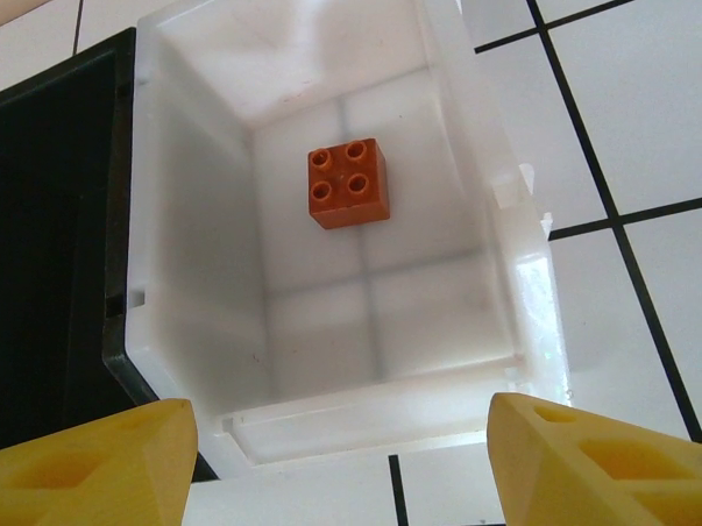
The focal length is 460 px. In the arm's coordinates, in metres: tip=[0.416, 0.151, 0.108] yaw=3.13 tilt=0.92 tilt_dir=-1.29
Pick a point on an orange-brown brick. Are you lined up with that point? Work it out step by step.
Orange-brown brick: at (348, 194)
Where the gripper would land if lowered straight down: (404, 429)
Gap right in the picture ≈ -0.019 m
Gap up in the picture ≈ 0.093 m
Picture right, in the arm's axes = (cos(yaw), sin(yaw)) = (cos(3.13), sin(3.13)) = (-1.000, 0.012)
Picture up, in the arm's axes = (-sin(yaw), cos(yaw)) = (-0.012, -1.000)
Move = gap right × picture right + gap up × picture up = -0.019 × (-1.000, 0.012) + 0.093 × (-0.012, -1.000) = (0.018, -0.093) m
New position = tip + move = (0.416, 0.151) + (0.018, -0.093) = (0.434, 0.058) m
Length of the move = √(0.018² + (-0.093)²) = 0.095 m
Lined up (within 0.02 m)? 0.095 ≥ 0.02, so no
